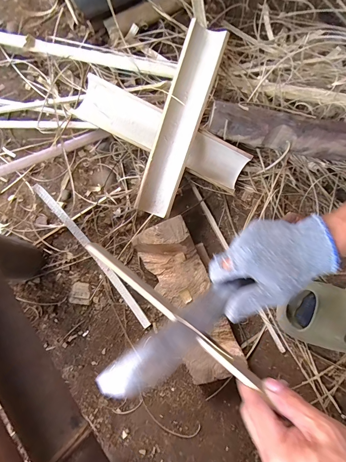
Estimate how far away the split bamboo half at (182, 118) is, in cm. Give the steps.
Edges: (209, 30), (152, 214)
True size ≈ 35.4 cm
Apparent size = √((209 − 152)² + (214 − 30)²) = 193 px
Focal length ≈ 270 px
Distance from the camera = focal length × true size / apparent size = 270 × 35.4 / 193 = 49.5 cm
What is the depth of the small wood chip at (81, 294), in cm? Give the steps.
Edges: (79, 281), (79, 304)
True size ≈ 4.7 cm
Apparent size = 304 − 281 = 23 px
Distance from the camera = focal length × true size / apparent size = 270 × 4.7 / 23 = 55.2 cm
